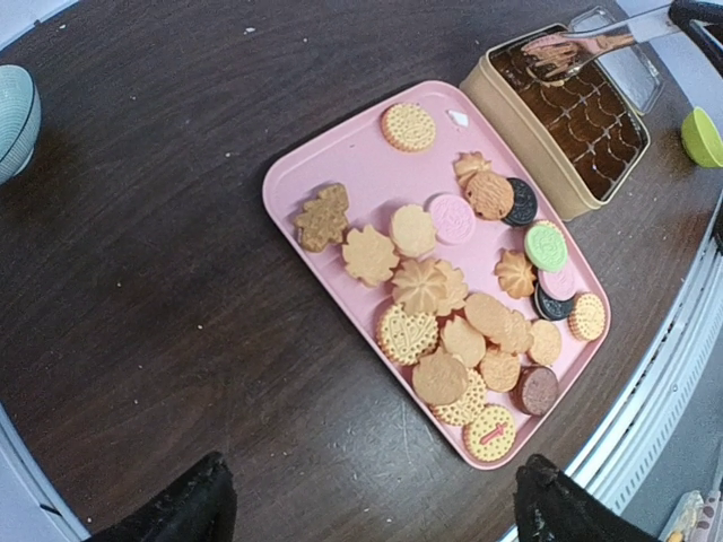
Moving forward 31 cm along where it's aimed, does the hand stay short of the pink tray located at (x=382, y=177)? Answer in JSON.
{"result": false}
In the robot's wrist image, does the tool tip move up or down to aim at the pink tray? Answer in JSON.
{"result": "up"}
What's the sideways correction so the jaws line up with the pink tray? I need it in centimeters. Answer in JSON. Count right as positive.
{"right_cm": 0.5}
